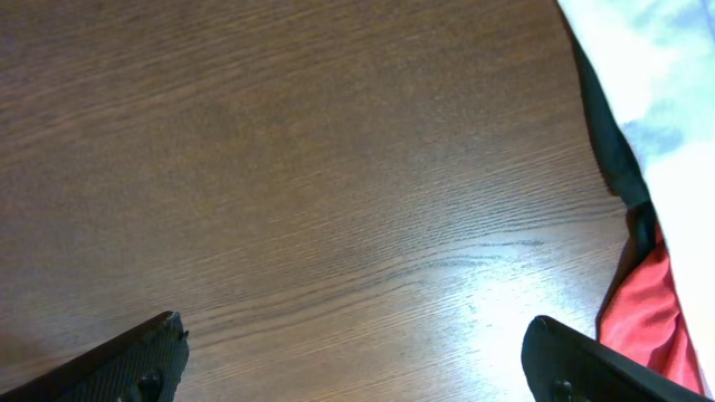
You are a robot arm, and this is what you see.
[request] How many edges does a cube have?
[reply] A cube has 12 edges.
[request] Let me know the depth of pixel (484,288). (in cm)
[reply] 28.1 cm
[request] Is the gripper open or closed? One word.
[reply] Open
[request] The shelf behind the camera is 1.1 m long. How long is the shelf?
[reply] The shelf is 1.1 m long.
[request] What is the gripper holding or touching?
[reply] Nothing
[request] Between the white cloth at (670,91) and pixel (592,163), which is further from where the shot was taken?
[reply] Pixel (592,163)
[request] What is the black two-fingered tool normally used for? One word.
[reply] Gripping
